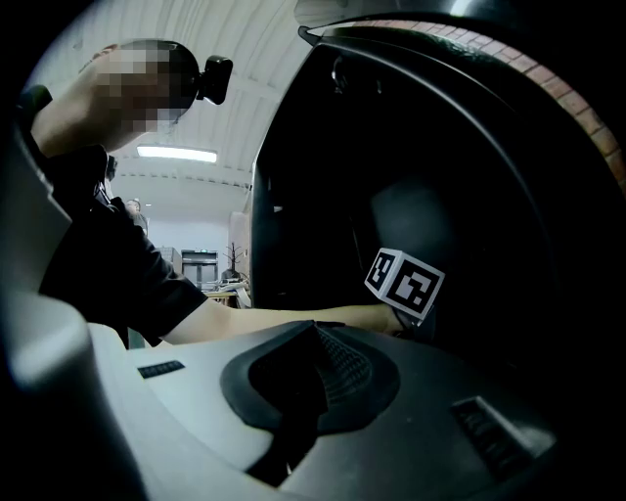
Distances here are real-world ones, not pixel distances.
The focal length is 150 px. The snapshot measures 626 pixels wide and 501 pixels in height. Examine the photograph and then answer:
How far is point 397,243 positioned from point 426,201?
12.6cm

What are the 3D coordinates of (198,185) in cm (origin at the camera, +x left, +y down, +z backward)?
(230.2, -125.5, -234.6)

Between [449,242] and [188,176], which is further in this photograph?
[188,176]

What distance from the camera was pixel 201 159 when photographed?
1.53 m

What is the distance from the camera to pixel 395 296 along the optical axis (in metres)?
0.15

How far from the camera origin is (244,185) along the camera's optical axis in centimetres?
274.4

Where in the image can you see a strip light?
[177, 153]

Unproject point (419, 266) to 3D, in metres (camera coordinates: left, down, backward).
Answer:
(-0.120, 0.021, -0.148)

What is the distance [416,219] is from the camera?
0.31 m

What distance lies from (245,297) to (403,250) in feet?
4.48

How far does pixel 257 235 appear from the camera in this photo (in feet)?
0.99

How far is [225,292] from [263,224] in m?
1.29

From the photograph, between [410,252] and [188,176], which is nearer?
[410,252]

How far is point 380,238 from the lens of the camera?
39.4 cm

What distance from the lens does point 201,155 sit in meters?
1.46

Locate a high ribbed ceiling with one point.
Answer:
(264,69)

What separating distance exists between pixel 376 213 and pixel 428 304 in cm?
31.6

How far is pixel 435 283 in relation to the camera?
139mm

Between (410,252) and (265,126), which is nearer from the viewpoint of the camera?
(410,252)
